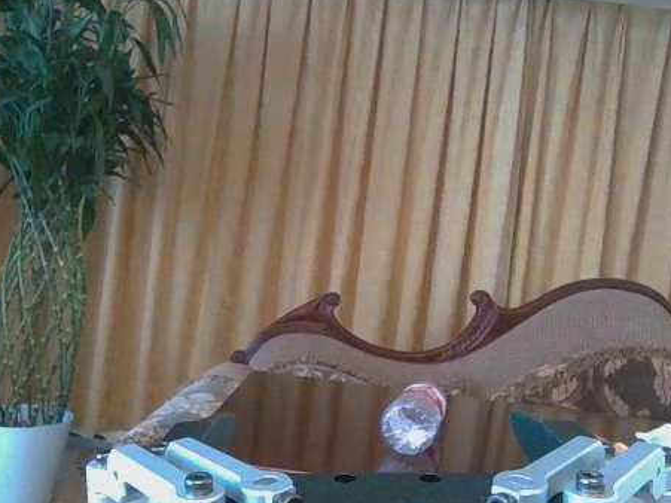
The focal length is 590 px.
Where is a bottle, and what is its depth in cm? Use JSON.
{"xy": [412, 417], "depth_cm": 66.3}
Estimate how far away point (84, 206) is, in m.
2.212
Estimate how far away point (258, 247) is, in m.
2.732
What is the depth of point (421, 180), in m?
2.708
